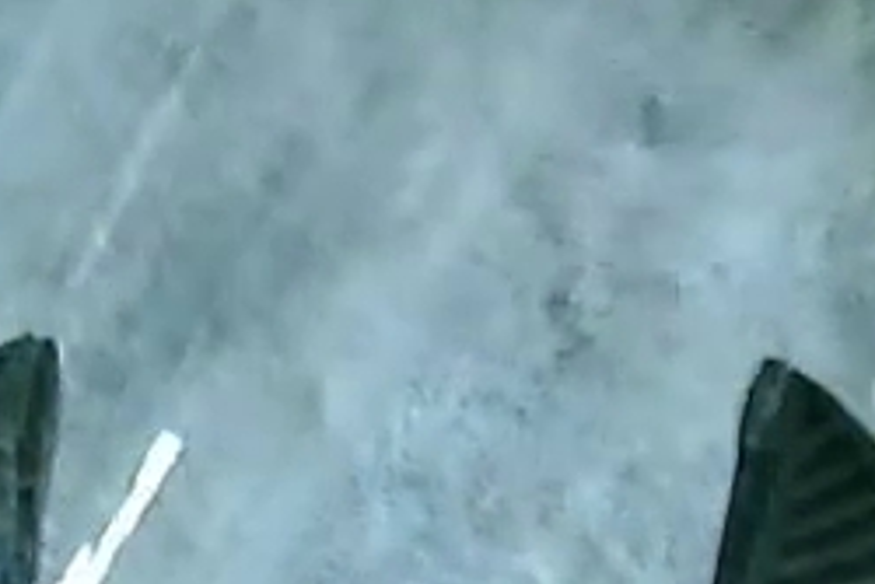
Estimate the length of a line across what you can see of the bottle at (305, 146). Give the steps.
Real span ~ 4.8 cm
Endpoints: (54, 13), (487, 243)
Span in pixels = sqrt((487 - 54)**2 + (243 - 13)**2) = 490 px
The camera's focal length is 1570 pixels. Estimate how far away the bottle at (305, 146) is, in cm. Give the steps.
Distance = focal length * real span / span in pixels = 1570 * 4.8 / 490 = 15.4 cm
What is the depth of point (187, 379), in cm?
16.1
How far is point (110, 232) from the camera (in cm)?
15.8
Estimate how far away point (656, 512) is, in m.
0.16
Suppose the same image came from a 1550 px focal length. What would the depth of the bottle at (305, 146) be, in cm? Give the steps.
Distance = focal length * real span / span in pixels = 1550 * 4.8 / 490 = 15.2 cm
